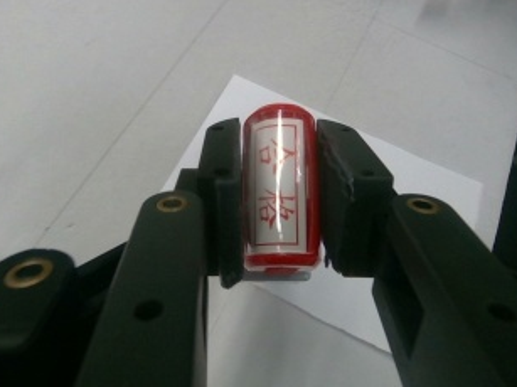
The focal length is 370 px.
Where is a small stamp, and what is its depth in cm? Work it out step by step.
Location: (280, 192)
Edge pixels: (281, 103), (281, 275)
Size in the image = 275 - 103 = 172 px
Actual size ~ 4.9 cm
Depth = focal length * actual size / size in the image = 370 * 4.9 / 172 = 10.5 cm
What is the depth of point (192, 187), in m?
0.092
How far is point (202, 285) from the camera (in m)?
0.064
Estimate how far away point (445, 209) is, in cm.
7.8
